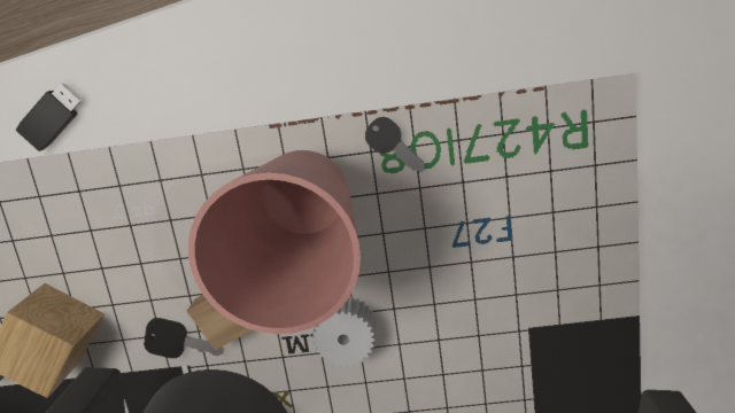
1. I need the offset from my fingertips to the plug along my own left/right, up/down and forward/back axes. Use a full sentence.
To land the fingertips on the plug, translate the gripper 197mm left, 9mm up and 256mm forward.
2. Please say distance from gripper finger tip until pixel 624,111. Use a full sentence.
The distance separating pixel 624,111 from the fingertips is 295mm.
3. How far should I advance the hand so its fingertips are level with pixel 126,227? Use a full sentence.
Only counting the approach direction, pixel 126,227 is forward of the fingertip plane by 261mm.
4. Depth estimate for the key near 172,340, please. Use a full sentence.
The key near 172,340 sits 403mm from the camera.
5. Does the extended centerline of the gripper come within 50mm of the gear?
no
